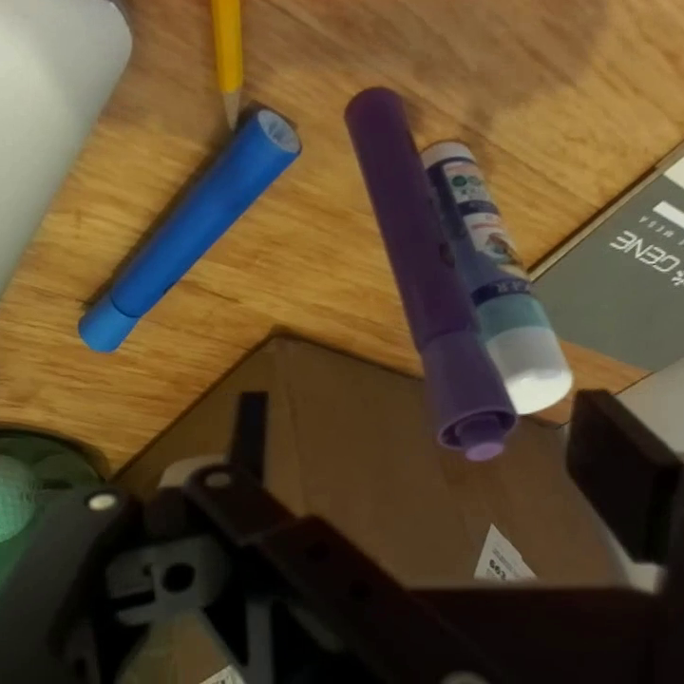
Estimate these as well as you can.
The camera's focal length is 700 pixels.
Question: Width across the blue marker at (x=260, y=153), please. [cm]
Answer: 1.7 cm

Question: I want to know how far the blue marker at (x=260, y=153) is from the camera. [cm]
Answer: 20.9 cm

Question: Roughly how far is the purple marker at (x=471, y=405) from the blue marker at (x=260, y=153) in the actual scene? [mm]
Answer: 102 mm

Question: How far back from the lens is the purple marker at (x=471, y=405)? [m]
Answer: 0.154 m

